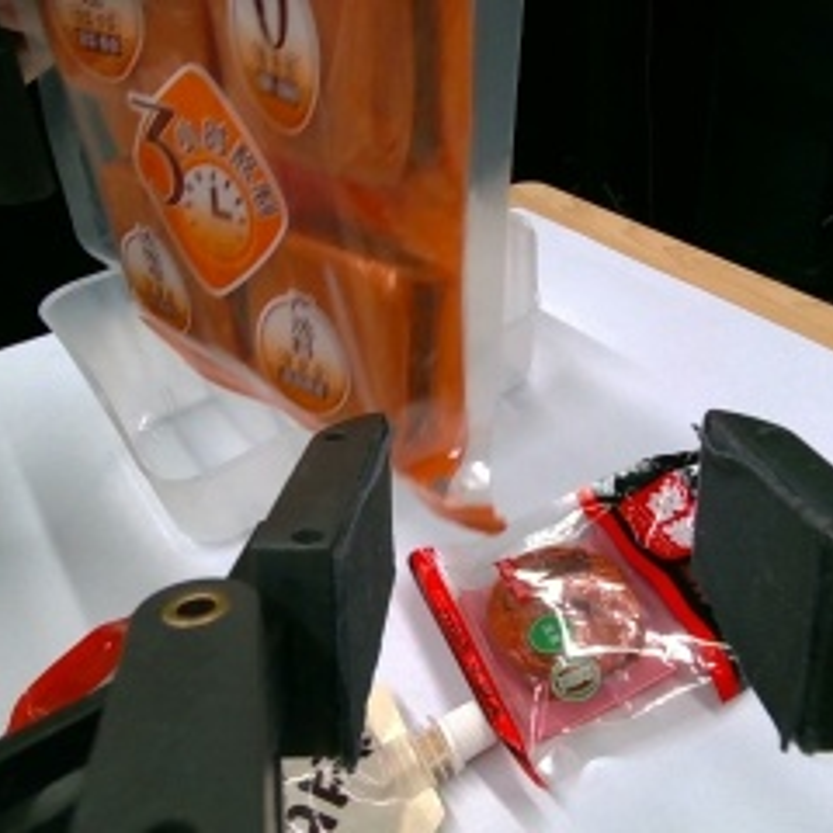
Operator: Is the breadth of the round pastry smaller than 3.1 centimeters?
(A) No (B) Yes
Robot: (A)
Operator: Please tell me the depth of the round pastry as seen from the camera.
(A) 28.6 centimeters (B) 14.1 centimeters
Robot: (A)
